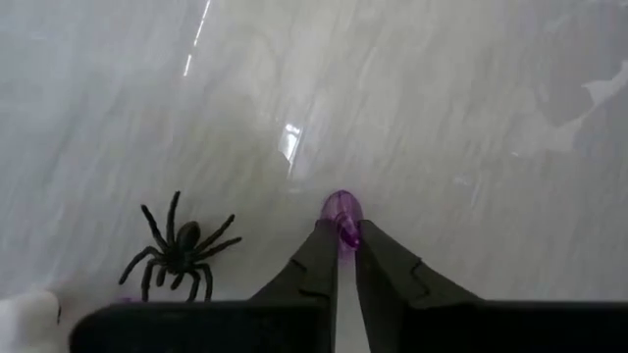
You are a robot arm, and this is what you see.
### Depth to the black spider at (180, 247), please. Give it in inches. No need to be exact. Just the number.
4

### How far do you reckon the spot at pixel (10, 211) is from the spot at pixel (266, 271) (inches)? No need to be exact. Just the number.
3

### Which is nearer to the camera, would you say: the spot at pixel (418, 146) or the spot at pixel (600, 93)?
spot at pixel (418, 146)

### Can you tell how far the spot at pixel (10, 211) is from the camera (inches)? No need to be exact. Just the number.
3

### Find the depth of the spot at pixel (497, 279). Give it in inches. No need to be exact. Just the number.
5

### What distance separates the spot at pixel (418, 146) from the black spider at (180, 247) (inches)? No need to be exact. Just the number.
3

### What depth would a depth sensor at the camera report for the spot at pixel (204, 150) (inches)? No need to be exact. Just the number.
4

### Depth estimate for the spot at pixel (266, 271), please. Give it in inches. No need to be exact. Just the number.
4

